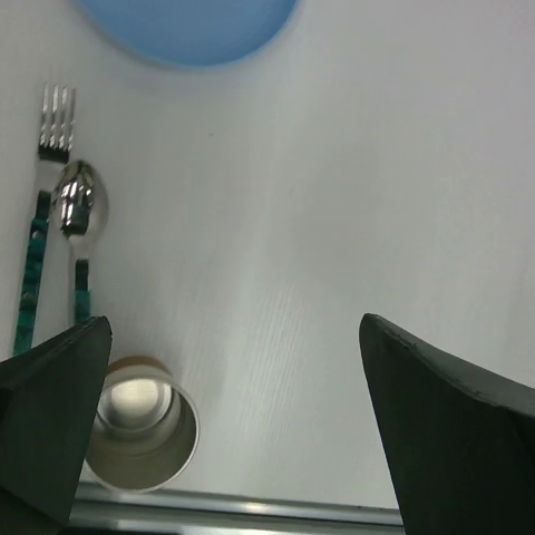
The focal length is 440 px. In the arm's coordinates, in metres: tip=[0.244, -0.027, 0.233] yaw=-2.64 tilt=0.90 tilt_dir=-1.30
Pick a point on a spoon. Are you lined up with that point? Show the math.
Spoon: pixel (80, 201)
Spot straight below the gripper: (162, 291)
Offset right in the picture ≈ -0.063 m
Offset up in the picture ≈ 0.069 m
Picture right, in the arm's axes = (cos(yaw), sin(yaw)) = (cos(-2.64), sin(-2.64)) = (-0.877, -0.481)
Picture up, in the arm's axes = (-sin(yaw), cos(yaw)) = (0.481, -0.877)
Move = offset right × picture right + offset up × picture up = -0.063 × (-0.877, -0.481) + 0.069 × (0.481, -0.877) = (0.088, -0.030) m
Target = tip + move = (0.244, -0.027) + (0.088, -0.030) = (0.332, -0.057) m
Distance to move = √(0.088² + (-0.030)²) = 0.093 m
Lined up (within 0.02 m)? 0.093 ≥ 0.02, so no
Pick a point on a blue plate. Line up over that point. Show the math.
Blue plate: pixel (192, 33)
Spot straight below the gripper: (162, 291)
Offset right in the picture ≈ 0.023 m
Offset up in the picture ≈ 0.212 m
Picture right, in the arm's axes = (cos(yaw), sin(yaw)) = (cos(-2.64), sin(-2.64)) = (-0.877, -0.481)
Picture up, in the arm's axes = (-sin(yaw), cos(yaw)) = (0.481, -0.877)
Move = offset right × picture right + offset up × picture up = 0.023 × (-0.877, -0.481) + 0.212 × (0.481, -0.877) = (0.082, -0.197) m
Target = tip + move = (0.244, -0.027) + (0.082, -0.197) = (0.326, -0.224) m
Distance to move = √(0.082² + (-0.197)²) = 0.213 m
Already lined up (within 0.02 m)? 0.213 ≥ 0.02, so no
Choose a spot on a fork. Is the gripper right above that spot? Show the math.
Fork: pixel (55, 142)
Spot straight below the gripper: (162, 291)
Offset right in the picture ≈ -0.083 m
Offset up in the picture ≈ 0.116 m
Picture right, in the arm's axes = (cos(yaw), sin(yaw)) = (cos(-2.64), sin(-2.64)) = (-0.877, -0.481)
Picture up, in the arm's axes = (-sin(yaw), cos(yaw)) = (0.481, -0.877)
Move = offset right × picture right + offset up × picture up = -0.083 × (-0.877, -0.481) + 0.116 × (0.481, -0.877) = (0.129, -0.062) m
Target = tip + move = (0.244, -0.027) + (0.129, -0.062) = (0.373, -0.089) m
Distance to move = √(0.129² + (-0.062)²) = 0.143 m
Lined up (within 0.02 m)? 0.143 ≥ 0.02, so no
